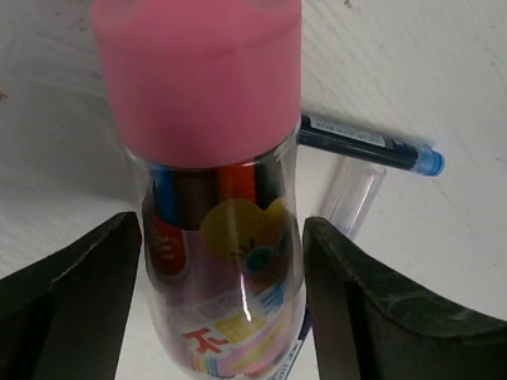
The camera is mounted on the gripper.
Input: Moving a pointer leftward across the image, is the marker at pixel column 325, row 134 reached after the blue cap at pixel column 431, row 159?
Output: yes
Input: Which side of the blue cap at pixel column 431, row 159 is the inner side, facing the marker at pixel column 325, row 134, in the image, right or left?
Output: left
